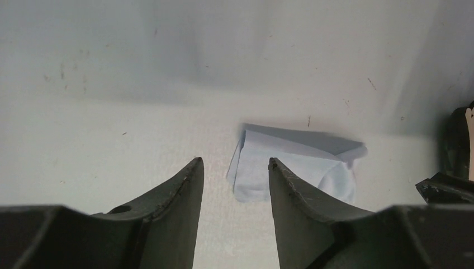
Prompt: what's the side-to-side gap from the fingers to the cloth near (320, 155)
No need to be exact. Don't use digits.
Response: Eight centimetres to the right

Prompt: Determine if the end effector, advanced 7 centimetres along its pointing direction, would still be short of the cloth.
Response: No

